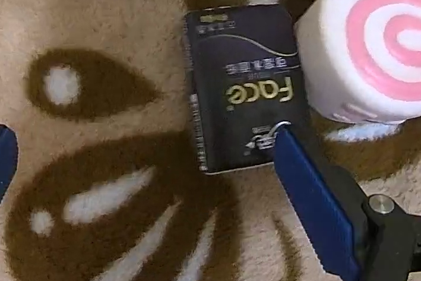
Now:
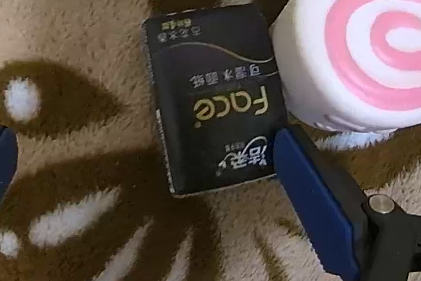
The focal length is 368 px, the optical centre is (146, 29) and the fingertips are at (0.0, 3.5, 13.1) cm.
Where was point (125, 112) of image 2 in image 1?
[162, 98]
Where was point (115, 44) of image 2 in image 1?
[153, 36]
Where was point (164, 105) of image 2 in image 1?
[200, 90]
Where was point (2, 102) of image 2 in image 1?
[42, 87]
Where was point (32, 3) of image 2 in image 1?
out of view
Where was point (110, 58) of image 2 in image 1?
[148, 48]
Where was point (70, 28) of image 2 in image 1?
[111, 20]
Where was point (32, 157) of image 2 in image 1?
[71, 139]
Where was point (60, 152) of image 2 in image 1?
[98, 135]
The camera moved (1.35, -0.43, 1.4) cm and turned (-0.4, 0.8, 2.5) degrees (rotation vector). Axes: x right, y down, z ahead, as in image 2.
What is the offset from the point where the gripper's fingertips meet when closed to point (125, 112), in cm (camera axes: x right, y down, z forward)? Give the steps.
In image 1: (162, 98)
Lens distortion: small
Corrected for the turn = (162, 98) rotated by (0.4, -0.8, -2.5) degrees = (160, 95)
Disparity in x = 160 - 125 = 35 px
Pixels from centre = 160 - 146 = 14 px
Depth = (focal length × move right - pixels from centre × move ahead) / disparity = (368 × 1.35 - 14 × 1.4) / 35 = (496.8 - 19.6) / 35 = 477.2 / 35 = 13.6 cm
Right of the camera = (x - centre x) × depth / focal length = (125 - 146) × 13.6 / 368 = -0.8 cm
Down from the camera = (y - centre y) × depth / focal length = (112 - 29) × 13.6 / 368 = 3.1 cm
Offset = (right, down, depth) - fingertips = (-0.8, 3.1, 13.6) - (0.0, 3.5, 13.1) = (-0.8, -0.4, 0.5) cm
Would the fingertips close on that exact spot? maybe
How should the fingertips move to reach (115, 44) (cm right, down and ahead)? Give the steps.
In image 1: (153, 36)
Lens distortion: small
Corrected for the turn = (153, 36) rotated by (0.4, -0.8, -2.5) degrees = (148, 33)
Disparity in x = 148 - 115 = 33 px
Pixels from centre = 148 - 146 = 2 px
Depth = (focal length × move right - pixels from centre × move ahead) / disparity = (368 × 1.35 - 2 × 1.4) / 33 = (496.8 - 2.8) / 33 = 494 / 33 = 15.0 cm
Right of the camera = (x - centre x) × depth / focal length = (115 - 146) × 15.0 / 368 = -1.3 cm
Down from the camera = (y - centre y) × depth / focal length = (44 - 29) × 15.0 / 368 = 0.6 cm
Offset = (right, down, depth) - fingertips = (-1.3, 0.6, 15.0) - (0.0, 3.5, 13.1) = (-1.3, -2.9, 1.9) cm
Would the fingertips close on that exact spot? no
